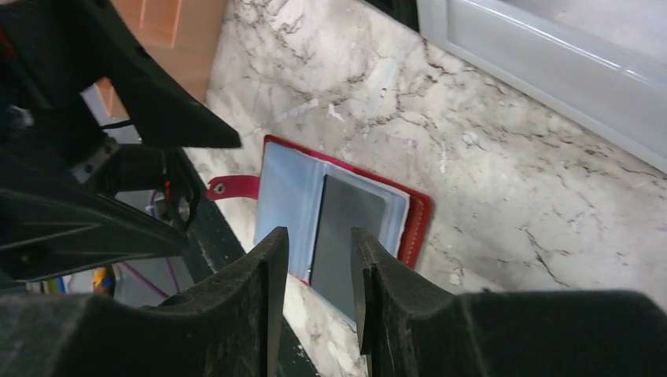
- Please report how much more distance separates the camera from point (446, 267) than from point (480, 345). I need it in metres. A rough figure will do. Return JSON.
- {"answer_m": 0.15}
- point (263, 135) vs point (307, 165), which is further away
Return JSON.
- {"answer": "point (263, 135)"}
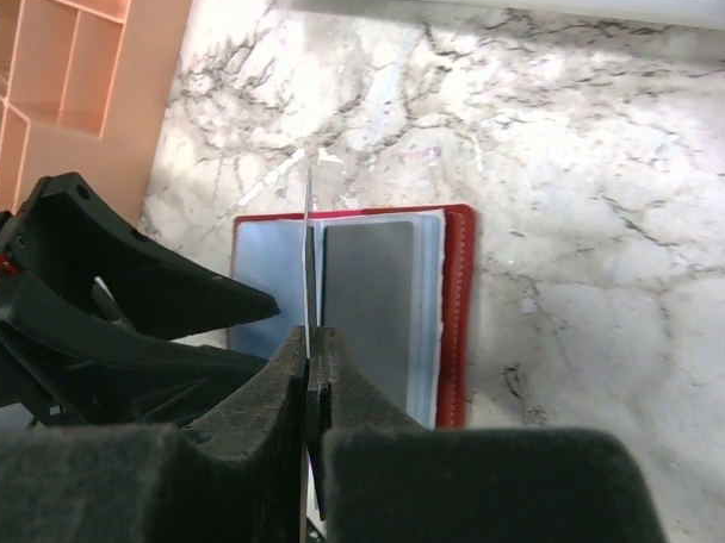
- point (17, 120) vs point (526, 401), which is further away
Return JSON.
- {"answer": "point (17, 120)"}
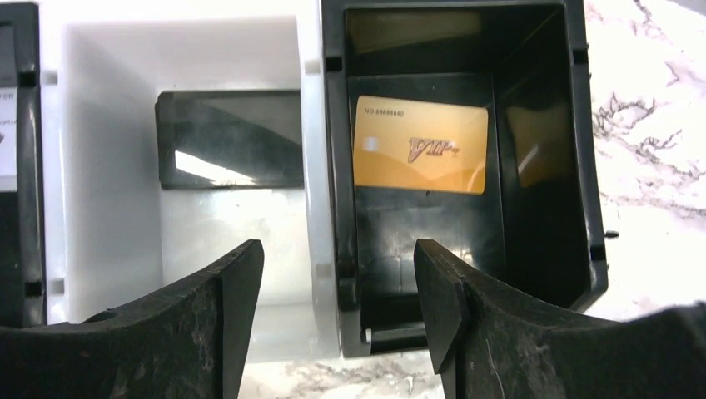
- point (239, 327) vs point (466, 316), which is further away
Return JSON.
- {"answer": "point (239, 327)"}
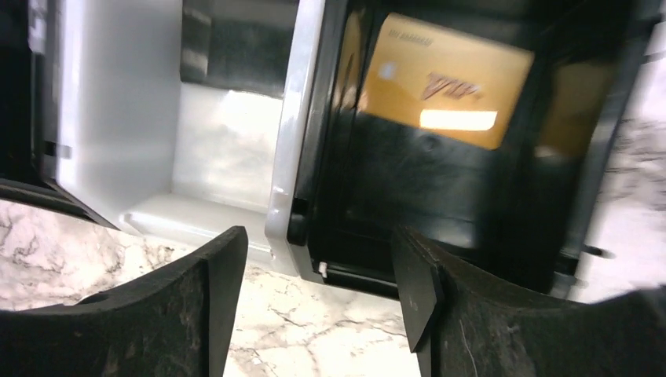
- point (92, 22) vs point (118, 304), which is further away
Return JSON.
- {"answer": "point (92, 22)"}
